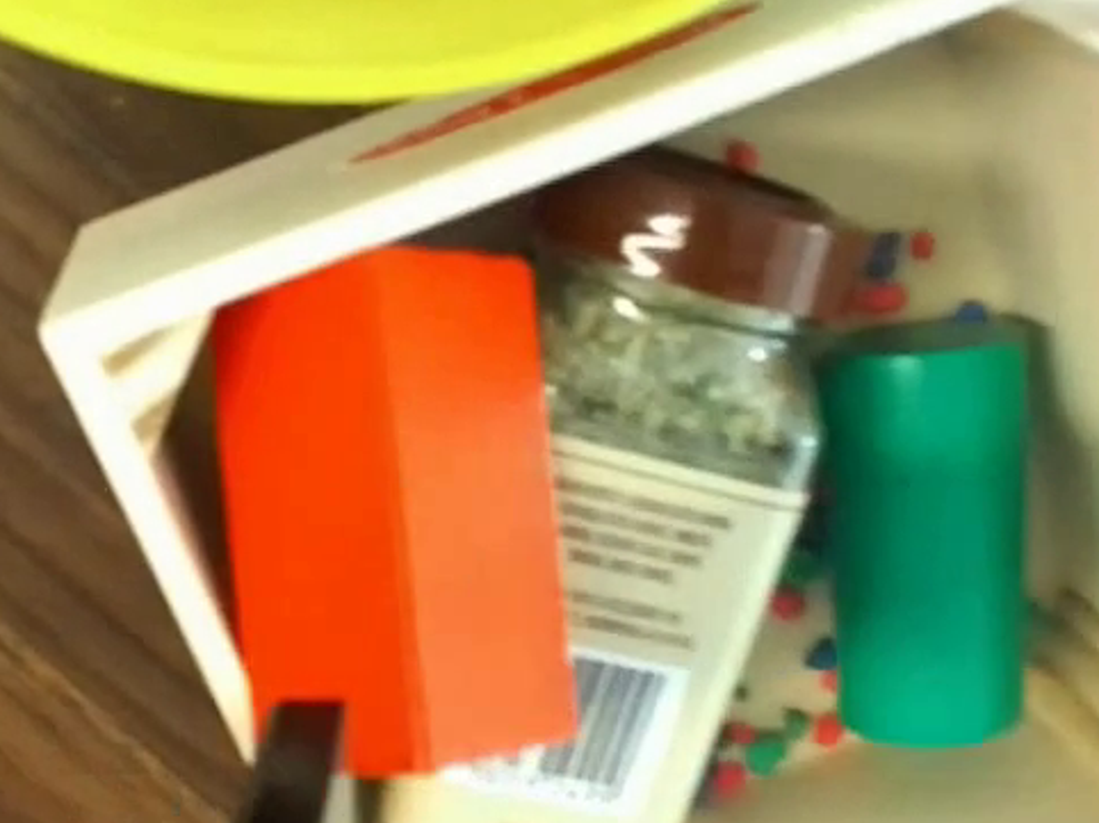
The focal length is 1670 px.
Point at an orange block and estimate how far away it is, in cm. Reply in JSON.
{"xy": [386, 434], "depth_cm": 18.8}
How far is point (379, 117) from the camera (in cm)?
23.2
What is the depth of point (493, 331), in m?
0.197
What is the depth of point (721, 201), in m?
0.215
